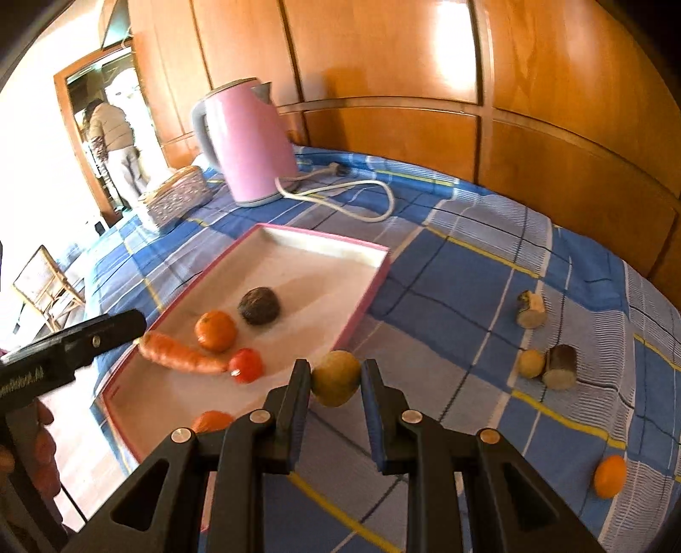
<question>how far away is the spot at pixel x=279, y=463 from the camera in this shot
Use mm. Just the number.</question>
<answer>64</answer>
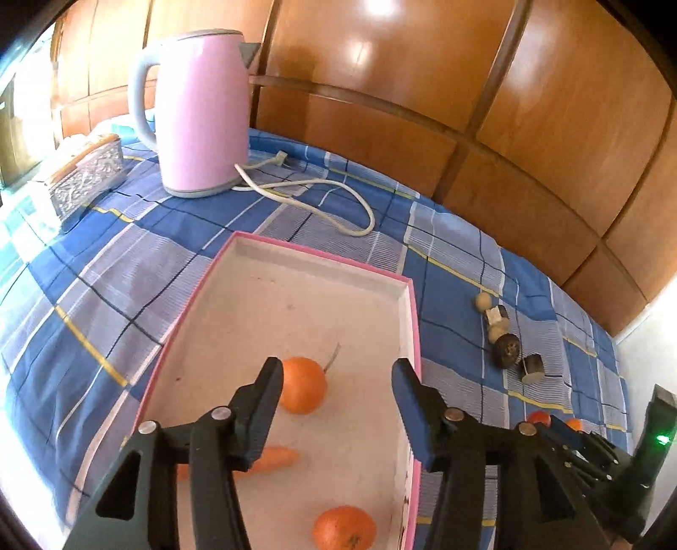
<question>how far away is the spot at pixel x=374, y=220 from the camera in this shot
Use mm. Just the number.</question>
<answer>351</answer>
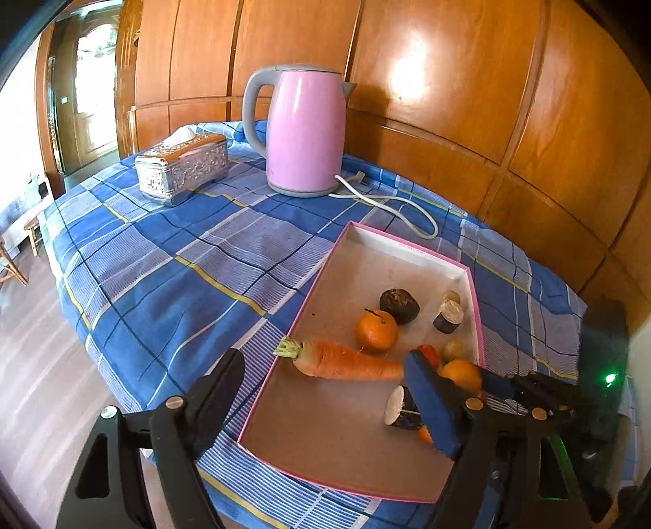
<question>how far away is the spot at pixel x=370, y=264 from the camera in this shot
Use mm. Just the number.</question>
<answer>323</answer>
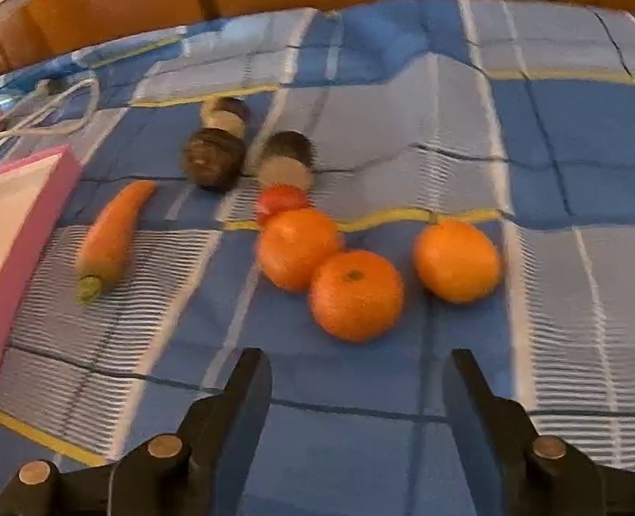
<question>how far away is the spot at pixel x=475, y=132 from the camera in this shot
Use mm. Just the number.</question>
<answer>265</answer>
